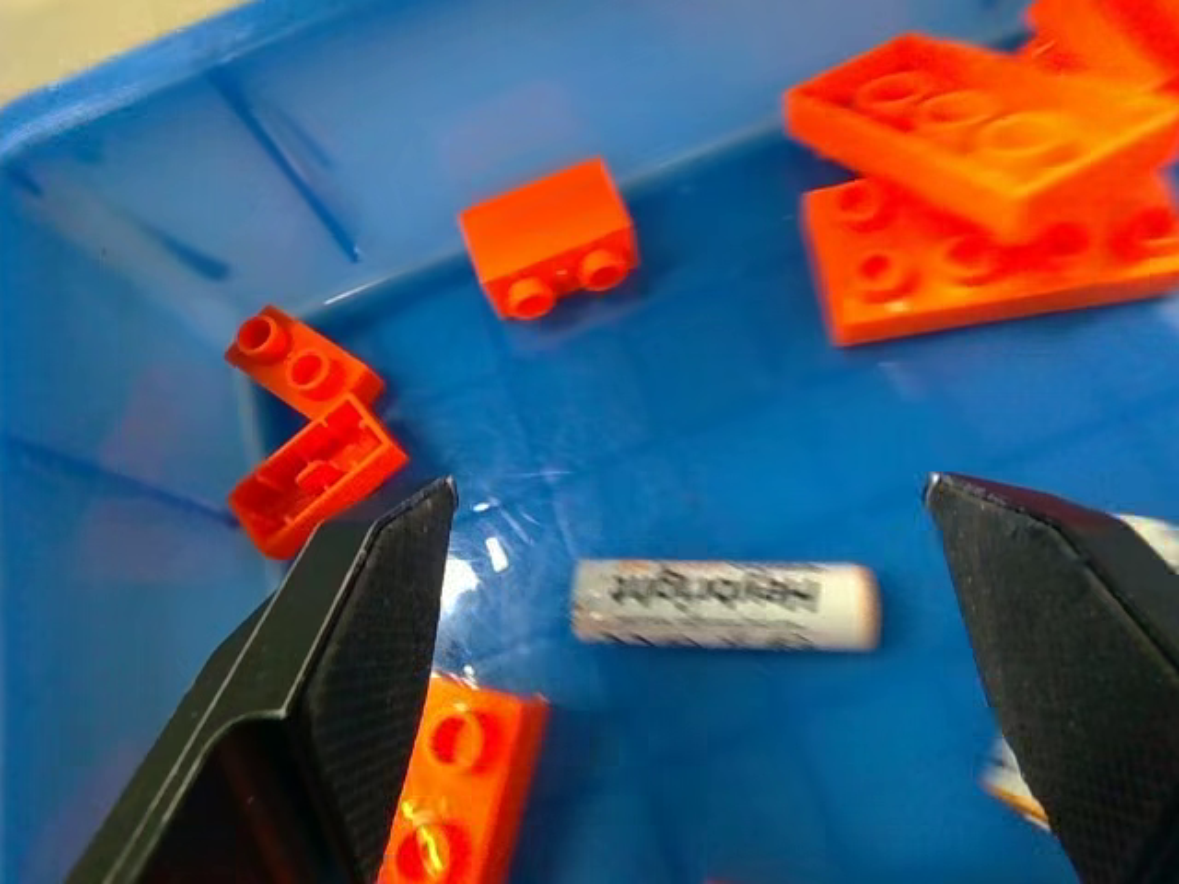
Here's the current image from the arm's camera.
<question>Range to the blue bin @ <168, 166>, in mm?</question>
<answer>approx. 131 millimetres</answer>
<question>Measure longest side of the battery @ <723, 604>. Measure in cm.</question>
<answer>approx. 5.3 centimetres</answer>
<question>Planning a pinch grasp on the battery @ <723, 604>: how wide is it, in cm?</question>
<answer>approx. 1.5 centimetres</answer>
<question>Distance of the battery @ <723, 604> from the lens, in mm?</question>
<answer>approx. 127 millimetres</answer>
